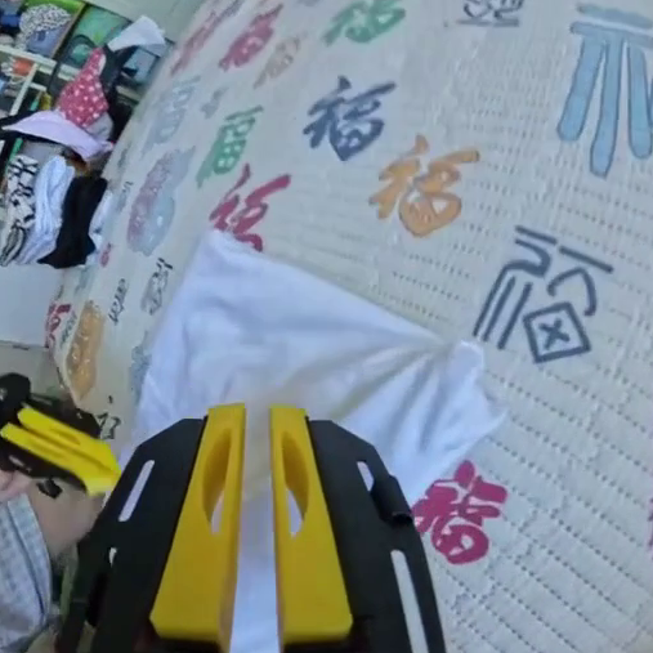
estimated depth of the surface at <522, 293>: 18 cm
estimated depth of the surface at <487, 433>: 17 cm
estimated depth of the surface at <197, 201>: 42 cm
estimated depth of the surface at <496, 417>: 17 cm
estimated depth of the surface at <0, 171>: 157 cm
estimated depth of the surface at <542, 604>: 13 cm
